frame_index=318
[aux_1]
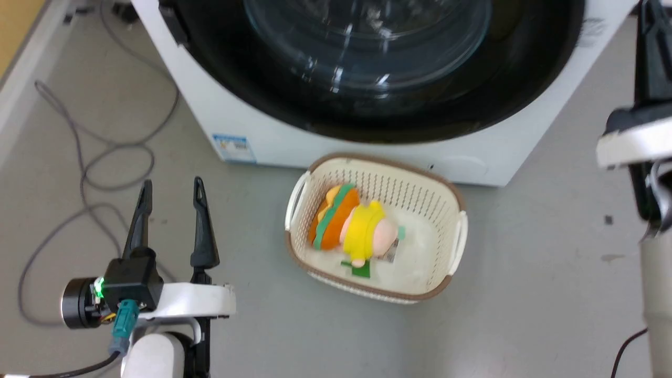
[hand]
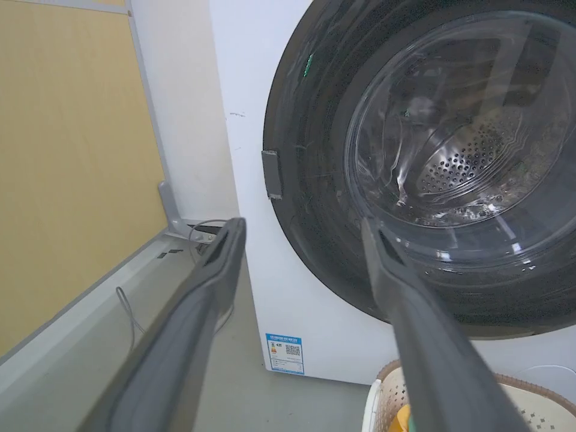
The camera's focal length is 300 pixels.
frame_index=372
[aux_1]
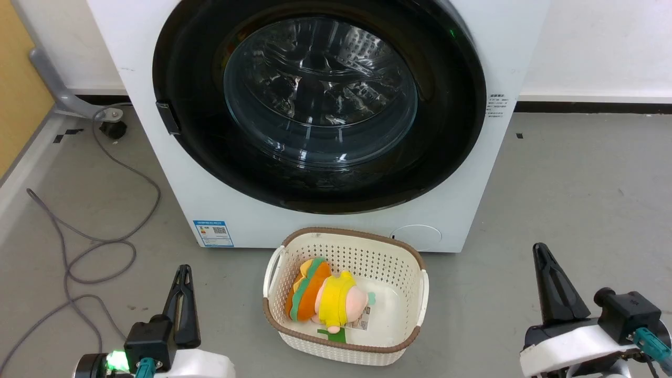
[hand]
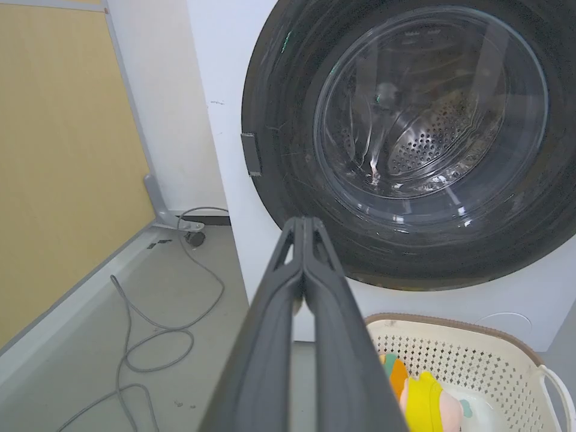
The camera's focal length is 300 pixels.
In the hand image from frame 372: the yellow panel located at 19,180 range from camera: 0.71 metres
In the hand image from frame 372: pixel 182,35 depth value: 0.87 metres
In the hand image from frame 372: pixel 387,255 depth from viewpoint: 0.46 metres
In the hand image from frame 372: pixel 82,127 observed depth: 0.84 metres
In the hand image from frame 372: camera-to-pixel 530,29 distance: 0.29 metres
